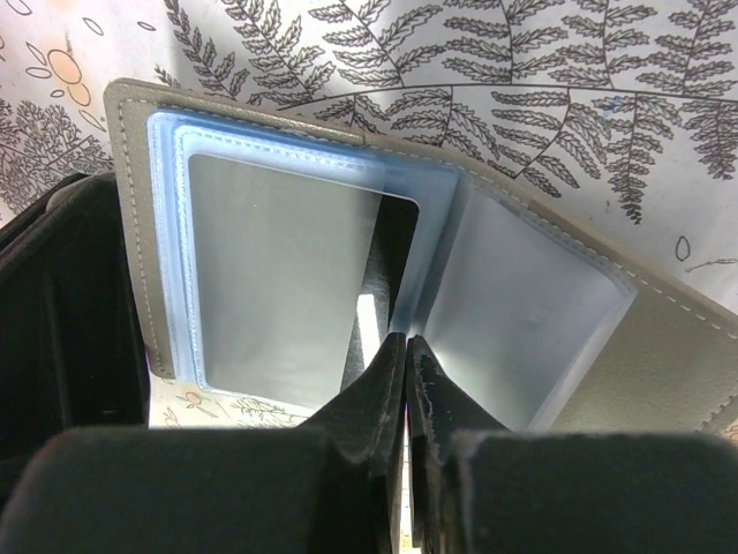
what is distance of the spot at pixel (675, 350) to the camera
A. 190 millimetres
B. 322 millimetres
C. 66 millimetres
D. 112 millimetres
D. 112 millimetres
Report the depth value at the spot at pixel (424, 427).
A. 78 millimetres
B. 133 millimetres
A. 78 millimetres
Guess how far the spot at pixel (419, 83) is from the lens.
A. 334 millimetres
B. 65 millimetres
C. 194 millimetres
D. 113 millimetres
D. 113 millimetres
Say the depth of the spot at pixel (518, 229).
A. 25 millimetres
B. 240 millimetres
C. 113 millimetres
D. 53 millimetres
C. 113 millimetres
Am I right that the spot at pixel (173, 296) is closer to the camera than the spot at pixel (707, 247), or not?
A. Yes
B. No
B. No
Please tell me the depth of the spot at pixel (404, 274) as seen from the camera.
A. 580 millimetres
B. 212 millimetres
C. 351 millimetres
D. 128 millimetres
D. 128 millimetres
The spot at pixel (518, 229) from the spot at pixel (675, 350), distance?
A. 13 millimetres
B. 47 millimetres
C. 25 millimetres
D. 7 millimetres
B. 47 millimetres
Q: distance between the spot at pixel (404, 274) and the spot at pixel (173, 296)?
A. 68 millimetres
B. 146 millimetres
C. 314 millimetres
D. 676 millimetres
A. 68 millimetres
